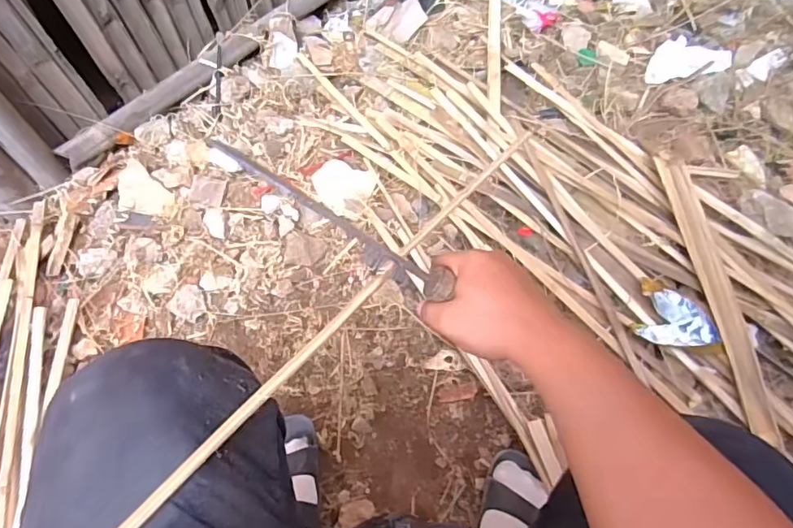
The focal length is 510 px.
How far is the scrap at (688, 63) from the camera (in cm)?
106.8
